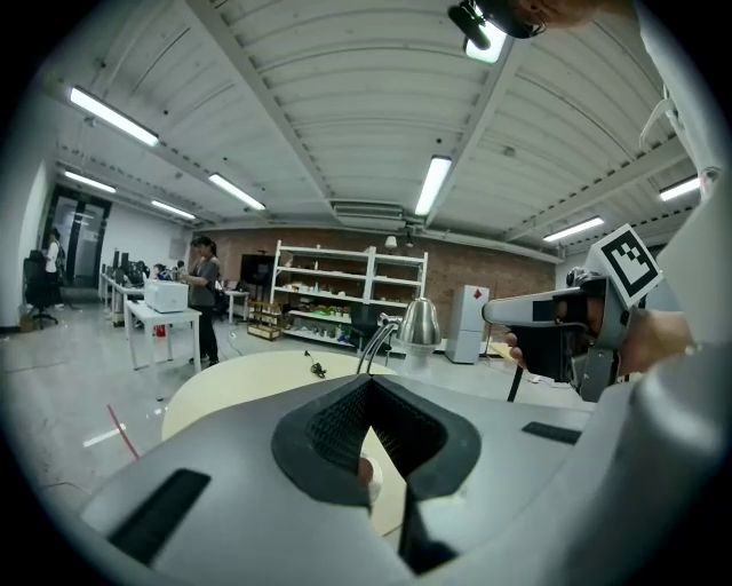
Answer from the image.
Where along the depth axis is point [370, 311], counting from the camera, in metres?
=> roughly 2.804 m
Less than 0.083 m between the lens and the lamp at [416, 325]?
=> no
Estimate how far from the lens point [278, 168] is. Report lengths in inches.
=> roughly 83.6 in
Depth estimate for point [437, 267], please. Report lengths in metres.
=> roughly 3.523 m
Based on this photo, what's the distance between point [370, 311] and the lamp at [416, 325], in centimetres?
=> roughly 261.5 cm
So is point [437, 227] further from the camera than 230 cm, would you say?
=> yes
